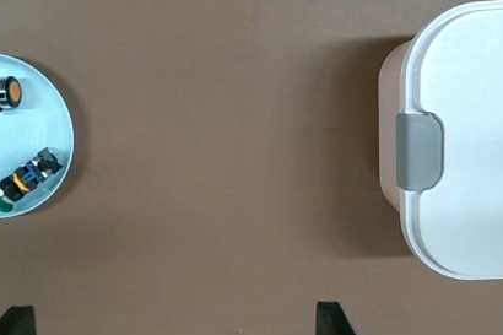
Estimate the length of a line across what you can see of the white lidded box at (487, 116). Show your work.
Real span ≈ 23.2 cm
Endpoints: (487, 1), (487, 279)
Apparent span = 279 - 1 = 278 px
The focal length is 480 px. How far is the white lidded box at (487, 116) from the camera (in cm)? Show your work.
Distance from the camera = focal length * real span / apparent span = 480 * 23.2 / 278 = 40.1 cm
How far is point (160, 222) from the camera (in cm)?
55.8
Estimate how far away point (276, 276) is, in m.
0.568
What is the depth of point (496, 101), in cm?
38.5
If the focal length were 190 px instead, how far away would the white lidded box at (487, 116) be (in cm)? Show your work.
Distance from the camera = focal length * real span / apparent span = 190 * 23.2 / 278 = 15.9 cm
